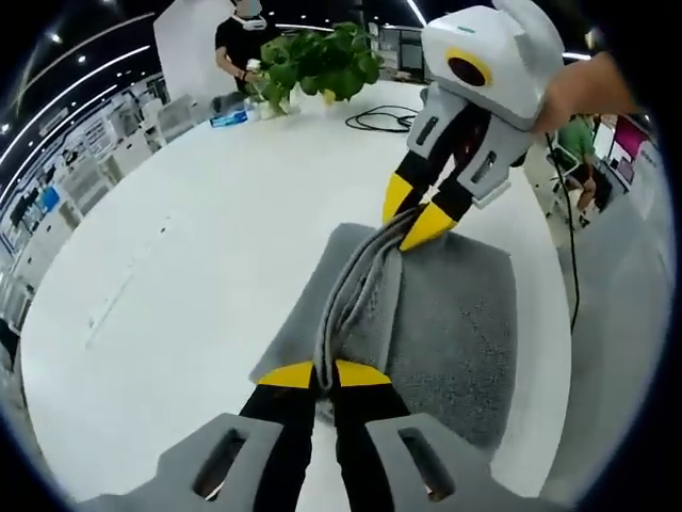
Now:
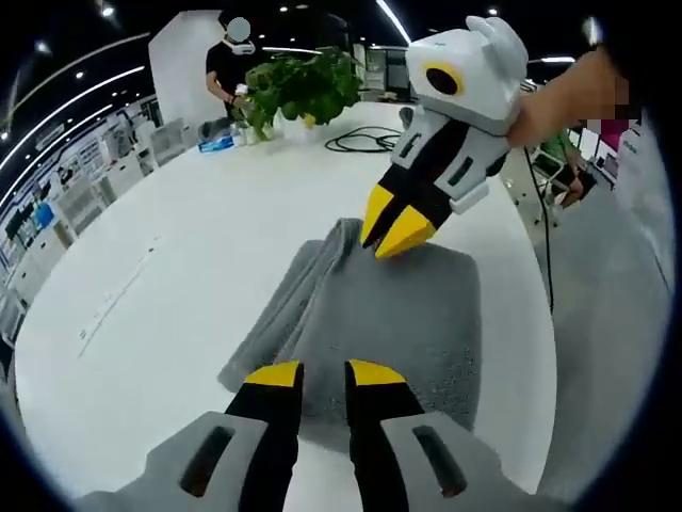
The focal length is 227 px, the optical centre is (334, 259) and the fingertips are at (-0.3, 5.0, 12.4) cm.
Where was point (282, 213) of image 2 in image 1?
[306, 193]
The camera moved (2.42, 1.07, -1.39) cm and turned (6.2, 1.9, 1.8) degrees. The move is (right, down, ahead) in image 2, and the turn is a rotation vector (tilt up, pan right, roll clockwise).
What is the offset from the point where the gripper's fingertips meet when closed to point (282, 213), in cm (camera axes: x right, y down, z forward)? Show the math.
In image 1: (306, 193)
Lens distortion: small
Corrected for the turn = (306, 193) rotated by (-6.2, -1.9, -1.8) degrees = (297, 220)
Shift in x = 297 - 282 = 15 px
Pixels from centre = 297 - 334 = -37 px
Depth = (focal length * move right - pixels from centre * move ahead) / shift = (227 * 2.42 - (-37) * (-1.39)) / 15 = (549.34 - 51.43) / 15 = 497.91 / 15 = 33.2 cm
Right of the camera: about -7.8 cm
Down from the camera: about -6.9 cm
Offset = (right, down, depth) - fingertips = (-7.8, -6.9, 33.2) - (-0.3, 5.0, 12.4) = (-7.5, -11.9, 20.8) cm
Is that point where the fingertips would close? no
